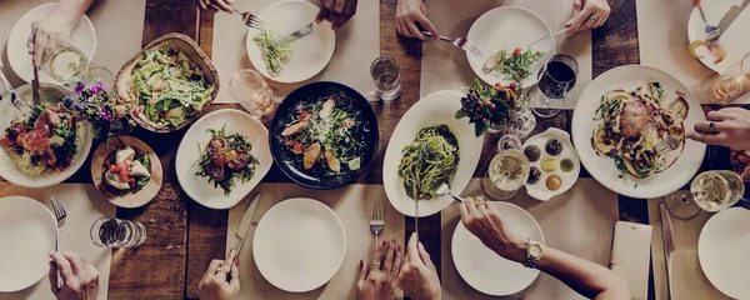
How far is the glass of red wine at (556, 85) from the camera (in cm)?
208.8
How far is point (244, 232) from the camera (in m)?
2.12
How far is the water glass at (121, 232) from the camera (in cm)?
206.1
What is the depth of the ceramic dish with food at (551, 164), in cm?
210.5
